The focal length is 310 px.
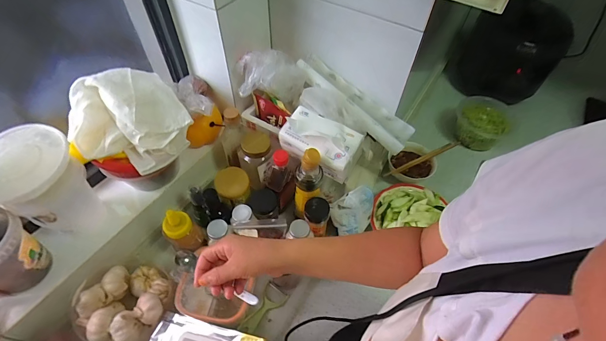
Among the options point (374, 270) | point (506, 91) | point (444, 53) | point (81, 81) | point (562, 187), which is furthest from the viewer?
point (444, 53)

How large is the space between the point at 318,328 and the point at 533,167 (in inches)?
21.10

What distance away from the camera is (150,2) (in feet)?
2.073

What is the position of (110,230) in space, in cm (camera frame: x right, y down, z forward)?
(-40.5, 12.6, 64.5)

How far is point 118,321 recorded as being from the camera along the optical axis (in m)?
0.530

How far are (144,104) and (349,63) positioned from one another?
0.442 meters

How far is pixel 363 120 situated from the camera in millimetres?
686

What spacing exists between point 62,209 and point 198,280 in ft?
1.255

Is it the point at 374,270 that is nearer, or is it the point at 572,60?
the point at 374,270

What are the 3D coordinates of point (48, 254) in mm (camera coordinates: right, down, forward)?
(-479, 159, 580)

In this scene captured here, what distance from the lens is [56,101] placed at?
1.983 feet

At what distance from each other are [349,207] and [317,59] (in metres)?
0.351

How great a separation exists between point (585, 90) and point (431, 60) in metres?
0.542

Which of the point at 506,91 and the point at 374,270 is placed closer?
the point at 374,270

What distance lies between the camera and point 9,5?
905mm

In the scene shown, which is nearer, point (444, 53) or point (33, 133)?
point (33, 133)

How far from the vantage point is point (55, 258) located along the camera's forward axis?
1.940ft

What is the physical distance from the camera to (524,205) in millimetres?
223

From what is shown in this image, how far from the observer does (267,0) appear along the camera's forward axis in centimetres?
67.7

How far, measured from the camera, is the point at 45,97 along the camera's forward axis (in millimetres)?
607

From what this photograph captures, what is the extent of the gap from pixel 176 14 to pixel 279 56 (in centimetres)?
23.3

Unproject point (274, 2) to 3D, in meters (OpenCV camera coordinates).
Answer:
(-0.062, -0.367, 0.673)

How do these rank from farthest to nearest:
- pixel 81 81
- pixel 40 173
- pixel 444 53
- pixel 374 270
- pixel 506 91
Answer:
pixel 444 53
pixel 506 91
pixel 81 81
pixel 40 173
pixel 374 270
